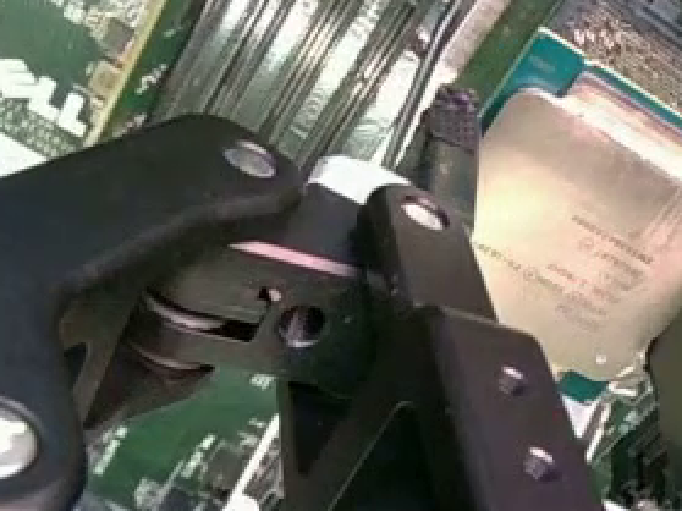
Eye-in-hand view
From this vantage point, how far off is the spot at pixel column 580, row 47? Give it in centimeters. 16.8 centimeters
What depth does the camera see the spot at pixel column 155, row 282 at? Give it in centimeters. 10.2 centimeters
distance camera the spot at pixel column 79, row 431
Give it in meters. 0.070 meters
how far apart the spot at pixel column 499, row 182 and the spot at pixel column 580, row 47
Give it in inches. 1.6 inches
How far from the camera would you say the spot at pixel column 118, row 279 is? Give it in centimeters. 8.8 centimeters
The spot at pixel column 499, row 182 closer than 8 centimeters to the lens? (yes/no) no
